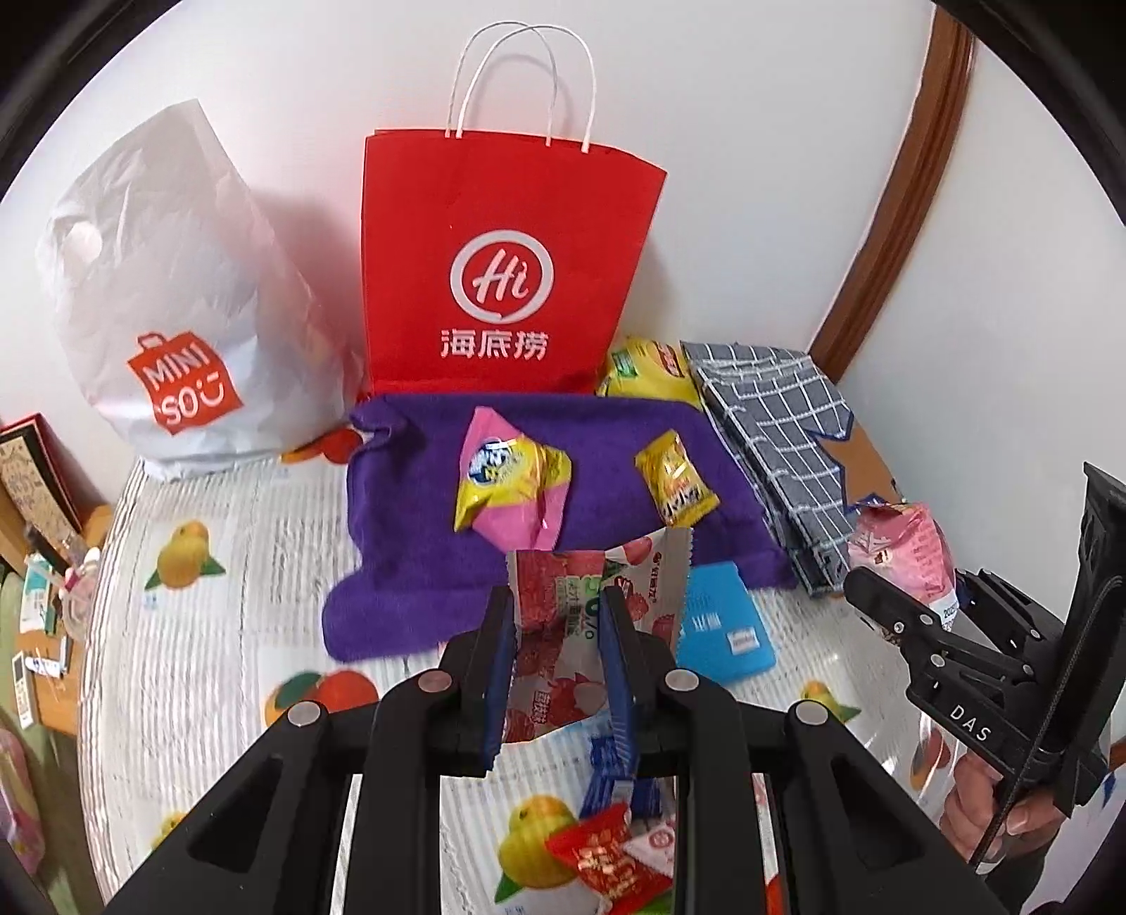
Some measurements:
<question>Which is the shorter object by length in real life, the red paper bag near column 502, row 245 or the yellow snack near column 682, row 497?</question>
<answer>yellow snack</answer>
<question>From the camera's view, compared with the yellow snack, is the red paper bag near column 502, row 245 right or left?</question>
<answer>left</answer>
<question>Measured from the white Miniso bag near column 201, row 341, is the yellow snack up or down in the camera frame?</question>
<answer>down</answer>
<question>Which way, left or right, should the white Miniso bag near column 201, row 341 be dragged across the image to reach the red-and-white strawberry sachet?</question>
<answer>right</answer>
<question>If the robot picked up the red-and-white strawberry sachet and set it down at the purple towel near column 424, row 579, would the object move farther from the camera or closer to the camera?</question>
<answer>farther</answer>
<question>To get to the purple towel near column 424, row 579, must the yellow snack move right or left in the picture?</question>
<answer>left</answer>
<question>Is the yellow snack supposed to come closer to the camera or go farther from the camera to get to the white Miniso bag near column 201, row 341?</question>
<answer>closer</answer>
